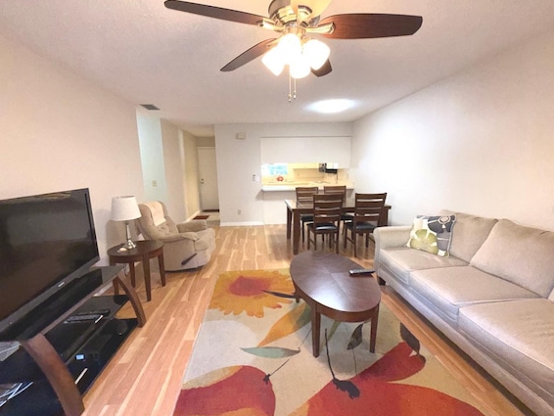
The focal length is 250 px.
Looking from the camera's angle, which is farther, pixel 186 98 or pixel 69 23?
pixel 186 98

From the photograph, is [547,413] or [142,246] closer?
[547,413]

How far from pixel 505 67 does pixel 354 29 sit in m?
1.88

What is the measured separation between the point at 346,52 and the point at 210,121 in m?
3.62

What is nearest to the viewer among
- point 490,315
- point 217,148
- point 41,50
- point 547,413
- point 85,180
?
point 547,413

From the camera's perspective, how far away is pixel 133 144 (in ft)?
12.0

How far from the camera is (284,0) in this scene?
4.09 ft

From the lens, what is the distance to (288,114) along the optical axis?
4671mm

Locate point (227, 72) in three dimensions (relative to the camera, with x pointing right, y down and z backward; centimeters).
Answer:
(-50, -137, -256)

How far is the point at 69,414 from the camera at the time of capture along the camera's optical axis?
54.4 inches

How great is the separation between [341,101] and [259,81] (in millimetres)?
1549

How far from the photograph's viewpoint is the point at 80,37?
183cm

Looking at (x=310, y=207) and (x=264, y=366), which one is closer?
(x=264, y=366)

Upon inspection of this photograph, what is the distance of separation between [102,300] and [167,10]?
2.28m

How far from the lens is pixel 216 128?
550cm

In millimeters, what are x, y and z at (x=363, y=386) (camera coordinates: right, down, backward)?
(546, 1124, -1585)

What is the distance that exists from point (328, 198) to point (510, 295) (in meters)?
2.26

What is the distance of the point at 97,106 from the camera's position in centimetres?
286

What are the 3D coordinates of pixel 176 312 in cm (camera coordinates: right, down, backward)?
(-98, 102, -244)

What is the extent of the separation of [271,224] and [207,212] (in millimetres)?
2650

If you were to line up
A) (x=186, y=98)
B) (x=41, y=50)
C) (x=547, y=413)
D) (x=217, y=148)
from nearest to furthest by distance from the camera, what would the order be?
1. (x=547, y=413)
2. (x=41, y=50)
3. (x=186, y=98)
4. (x=217, y=148)

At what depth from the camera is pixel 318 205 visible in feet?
12.0

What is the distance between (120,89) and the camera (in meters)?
3.01
